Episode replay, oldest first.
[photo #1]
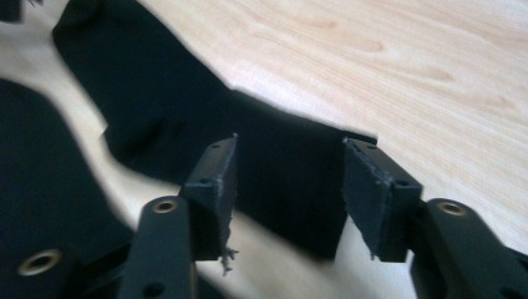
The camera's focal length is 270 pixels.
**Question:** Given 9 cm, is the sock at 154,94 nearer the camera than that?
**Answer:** no

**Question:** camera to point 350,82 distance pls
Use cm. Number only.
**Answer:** 18.8

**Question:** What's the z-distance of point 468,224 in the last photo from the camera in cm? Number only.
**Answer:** 6.0

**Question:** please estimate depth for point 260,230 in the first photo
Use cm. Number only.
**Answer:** 14.4

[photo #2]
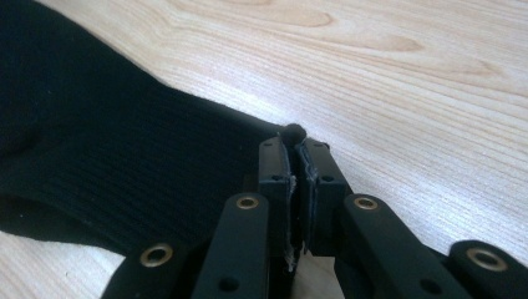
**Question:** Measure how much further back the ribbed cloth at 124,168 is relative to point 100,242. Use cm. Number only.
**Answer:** 2.1

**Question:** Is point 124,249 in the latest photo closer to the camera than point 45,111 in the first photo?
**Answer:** yes

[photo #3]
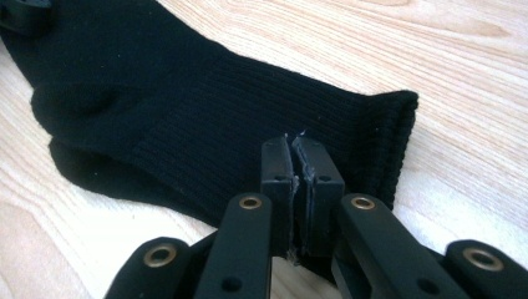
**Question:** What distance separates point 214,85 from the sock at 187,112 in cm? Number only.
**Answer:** 1.9

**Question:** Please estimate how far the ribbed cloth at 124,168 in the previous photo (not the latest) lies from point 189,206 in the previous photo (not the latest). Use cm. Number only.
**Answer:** 5.3

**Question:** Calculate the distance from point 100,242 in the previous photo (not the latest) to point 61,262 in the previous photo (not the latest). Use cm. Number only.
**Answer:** 2.9

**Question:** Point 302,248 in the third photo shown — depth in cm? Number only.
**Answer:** 8.2

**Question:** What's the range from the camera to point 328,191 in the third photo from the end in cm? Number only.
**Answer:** 13.9

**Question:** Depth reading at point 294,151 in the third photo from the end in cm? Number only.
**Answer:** 16.0

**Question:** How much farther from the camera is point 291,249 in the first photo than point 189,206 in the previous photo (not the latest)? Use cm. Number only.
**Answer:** 4.0

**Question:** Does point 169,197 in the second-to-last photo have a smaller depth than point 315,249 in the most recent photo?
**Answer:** no

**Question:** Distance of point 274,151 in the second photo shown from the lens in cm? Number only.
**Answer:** 8.9

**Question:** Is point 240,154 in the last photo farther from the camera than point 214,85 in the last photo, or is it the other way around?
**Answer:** point 214,85 in the last photo

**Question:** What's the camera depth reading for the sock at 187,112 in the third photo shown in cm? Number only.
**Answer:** 11.4

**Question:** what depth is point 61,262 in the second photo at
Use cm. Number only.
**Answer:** 12.1

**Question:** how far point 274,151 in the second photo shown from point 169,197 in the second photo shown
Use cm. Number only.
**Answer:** 4.5

